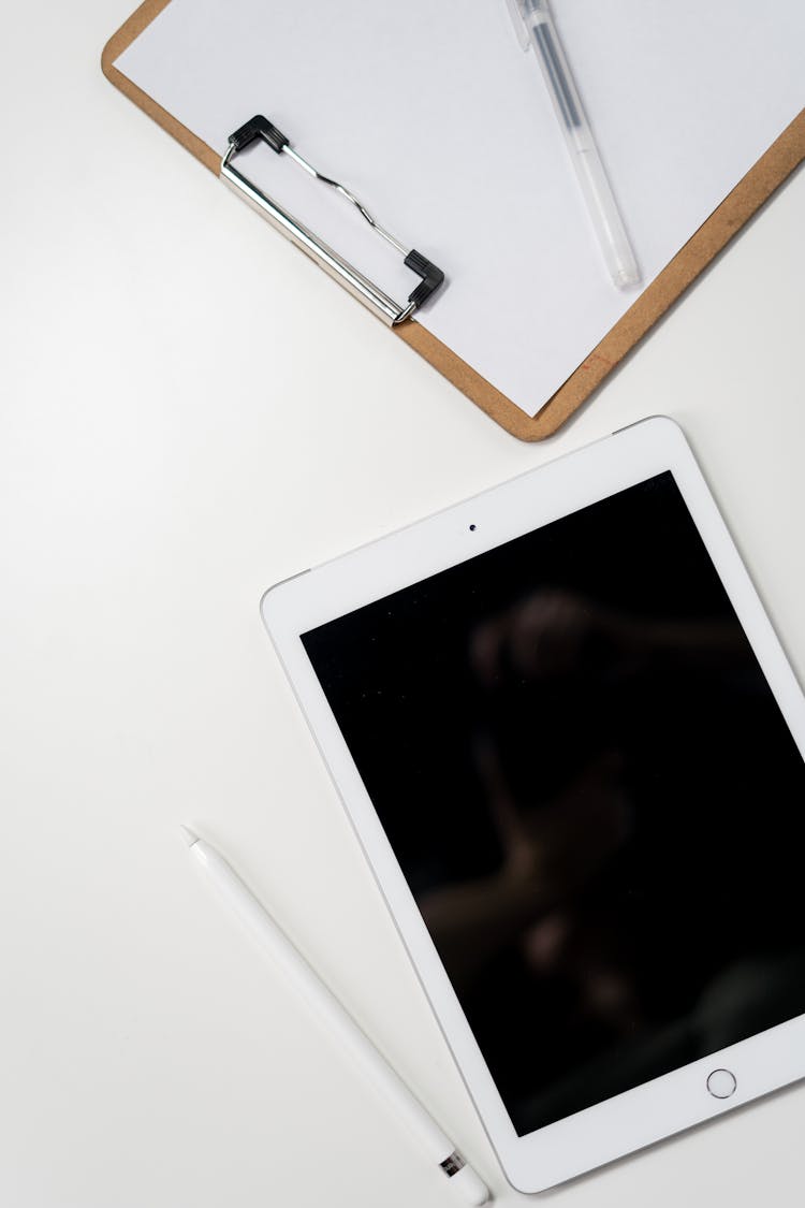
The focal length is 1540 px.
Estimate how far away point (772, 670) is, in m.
0.590
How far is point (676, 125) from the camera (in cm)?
59.0
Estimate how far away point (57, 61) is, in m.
0.622
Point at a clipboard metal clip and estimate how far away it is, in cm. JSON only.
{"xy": [316, 242], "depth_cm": 59.6}
